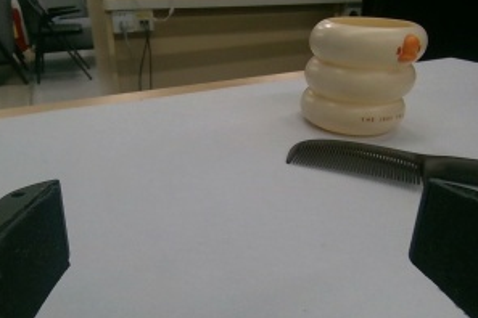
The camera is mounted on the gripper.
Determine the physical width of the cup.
98 mm
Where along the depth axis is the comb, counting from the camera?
296 mm
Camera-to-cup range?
299 mm
